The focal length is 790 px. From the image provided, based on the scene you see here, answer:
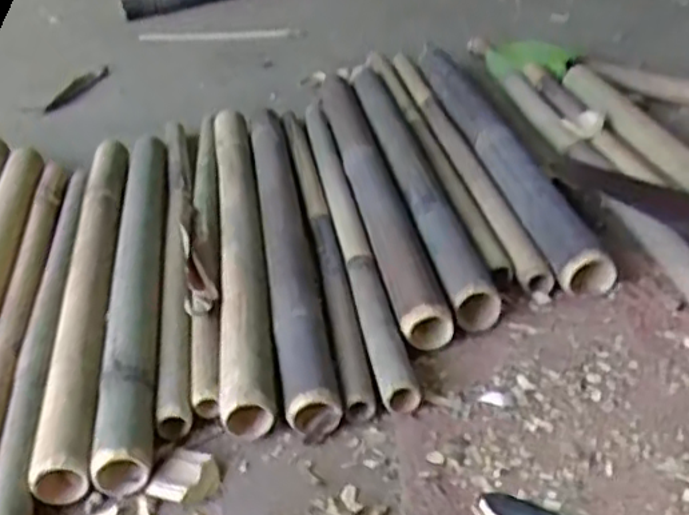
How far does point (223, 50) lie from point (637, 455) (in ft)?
3.873

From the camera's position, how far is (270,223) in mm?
934

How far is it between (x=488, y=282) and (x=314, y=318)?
0.179m

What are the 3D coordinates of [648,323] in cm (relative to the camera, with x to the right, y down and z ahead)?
(28.7, 6.2, 74.1)

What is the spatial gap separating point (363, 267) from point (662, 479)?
0.372m

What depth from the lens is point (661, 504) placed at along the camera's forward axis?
1.924 ft

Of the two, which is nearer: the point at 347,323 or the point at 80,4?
the point at 347,323

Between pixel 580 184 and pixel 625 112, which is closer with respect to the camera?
pixel 580 184

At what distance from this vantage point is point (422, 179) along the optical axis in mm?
985

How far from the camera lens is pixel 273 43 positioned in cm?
160.3

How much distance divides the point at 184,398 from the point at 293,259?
215 millimetres

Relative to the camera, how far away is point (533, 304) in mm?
795

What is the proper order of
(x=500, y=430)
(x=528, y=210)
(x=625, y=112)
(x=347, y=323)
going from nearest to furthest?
(x=500, y=430)
(x=347, y=323)
(x=528, y=210)
(x=625, y=112)

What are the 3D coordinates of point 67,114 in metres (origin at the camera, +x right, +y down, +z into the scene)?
(-0.504, -0.261, 1.428)

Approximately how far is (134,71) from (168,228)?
27.87 inches

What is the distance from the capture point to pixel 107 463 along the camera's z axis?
65.2 cm

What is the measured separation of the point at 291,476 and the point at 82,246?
0.435 m

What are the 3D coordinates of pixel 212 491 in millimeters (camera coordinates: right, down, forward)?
(-111, 197, 664)

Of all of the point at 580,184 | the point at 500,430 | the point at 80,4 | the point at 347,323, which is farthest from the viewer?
the point at 80,4

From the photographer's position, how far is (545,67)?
4.176 feet

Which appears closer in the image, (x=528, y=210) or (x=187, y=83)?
(x=528, y=210)

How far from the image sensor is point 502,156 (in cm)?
101.0

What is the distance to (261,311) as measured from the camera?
2.609ft
